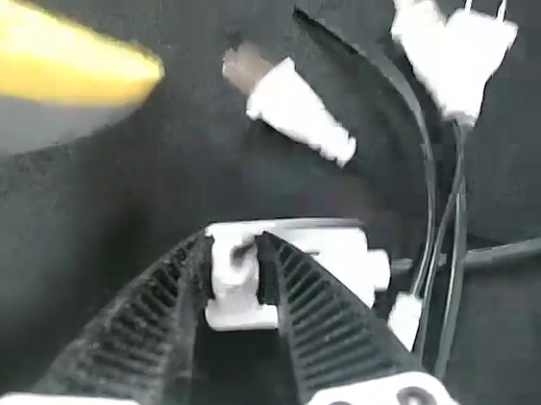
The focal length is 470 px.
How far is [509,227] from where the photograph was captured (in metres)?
0.164

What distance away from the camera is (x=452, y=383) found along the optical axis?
15.2cm

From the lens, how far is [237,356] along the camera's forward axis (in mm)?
151

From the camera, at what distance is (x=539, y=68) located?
0.581ft

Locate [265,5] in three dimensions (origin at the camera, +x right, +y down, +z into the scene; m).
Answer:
(-0.002, -0.075, 0.178)

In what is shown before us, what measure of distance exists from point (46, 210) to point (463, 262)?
141mm

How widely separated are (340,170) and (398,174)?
0.021m

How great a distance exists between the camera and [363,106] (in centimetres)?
17.1

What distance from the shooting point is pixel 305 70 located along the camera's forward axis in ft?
0.568

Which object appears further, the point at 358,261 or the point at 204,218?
the point at 204,218

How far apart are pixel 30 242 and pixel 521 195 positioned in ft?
0.549

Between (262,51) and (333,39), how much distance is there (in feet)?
0.089

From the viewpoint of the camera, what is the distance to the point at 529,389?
153 mm

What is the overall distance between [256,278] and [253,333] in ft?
0.099

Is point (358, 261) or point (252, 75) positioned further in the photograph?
point (252, 75)

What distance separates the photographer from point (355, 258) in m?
0.139

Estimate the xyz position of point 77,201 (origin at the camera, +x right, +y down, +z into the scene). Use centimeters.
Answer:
(-6.5, 0.0, 16.0)

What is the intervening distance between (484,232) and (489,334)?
33 mm

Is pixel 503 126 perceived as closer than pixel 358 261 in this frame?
No

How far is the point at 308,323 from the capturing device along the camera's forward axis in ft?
0.320

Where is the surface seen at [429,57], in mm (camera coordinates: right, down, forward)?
(56, -51, 167)
